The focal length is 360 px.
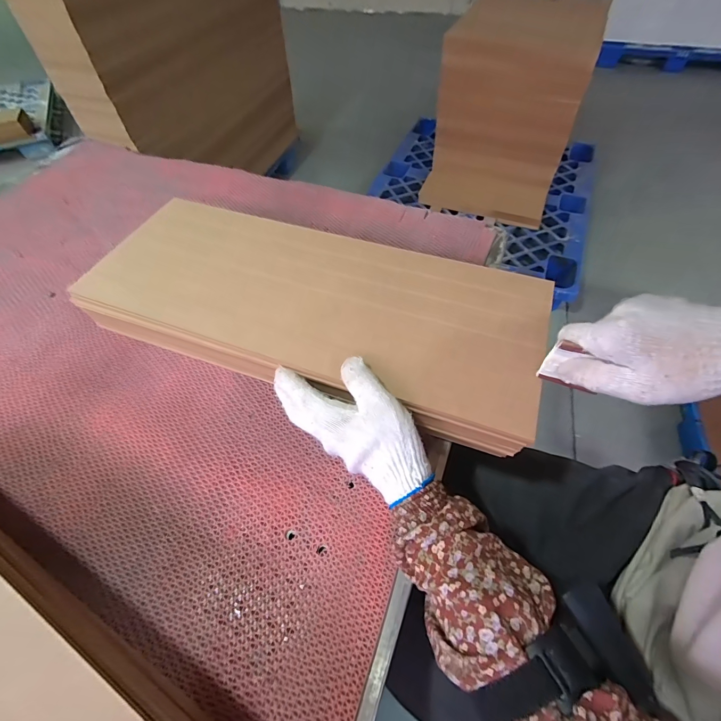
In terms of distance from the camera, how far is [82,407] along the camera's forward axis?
0.42 m

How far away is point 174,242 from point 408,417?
1.266 feet

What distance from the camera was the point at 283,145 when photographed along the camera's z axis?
6.021 ft

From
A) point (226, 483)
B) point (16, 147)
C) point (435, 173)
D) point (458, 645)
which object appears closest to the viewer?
point (458, 645)

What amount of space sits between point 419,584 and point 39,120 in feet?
9.41

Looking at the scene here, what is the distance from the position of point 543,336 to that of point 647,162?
1.93 m

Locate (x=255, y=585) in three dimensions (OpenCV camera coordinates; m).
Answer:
(-0.093, 0.200, 0.317)

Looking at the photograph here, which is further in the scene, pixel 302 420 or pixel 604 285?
pixel 604 285

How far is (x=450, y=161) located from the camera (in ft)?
4.92

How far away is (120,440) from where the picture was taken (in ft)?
1.30

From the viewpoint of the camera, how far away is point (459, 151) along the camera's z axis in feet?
4.83

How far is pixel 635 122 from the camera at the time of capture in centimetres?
175.1

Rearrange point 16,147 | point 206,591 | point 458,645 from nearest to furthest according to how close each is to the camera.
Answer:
point 458,645 < point 206,591 < point 16,147

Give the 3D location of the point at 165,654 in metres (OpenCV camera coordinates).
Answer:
(-0.158, 0.238, 0.289)

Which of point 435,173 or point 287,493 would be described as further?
point 435,173

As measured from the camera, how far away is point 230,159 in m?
1.70

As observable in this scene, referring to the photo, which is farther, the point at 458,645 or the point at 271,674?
the point at 271,674

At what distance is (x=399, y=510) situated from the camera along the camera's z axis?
0.30 meters

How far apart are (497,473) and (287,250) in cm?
38.8

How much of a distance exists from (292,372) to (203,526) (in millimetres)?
171

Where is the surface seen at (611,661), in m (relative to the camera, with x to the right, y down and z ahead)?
(0.173, 0.207, 0.245)

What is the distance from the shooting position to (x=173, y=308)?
398mm

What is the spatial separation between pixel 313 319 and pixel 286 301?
0.04m
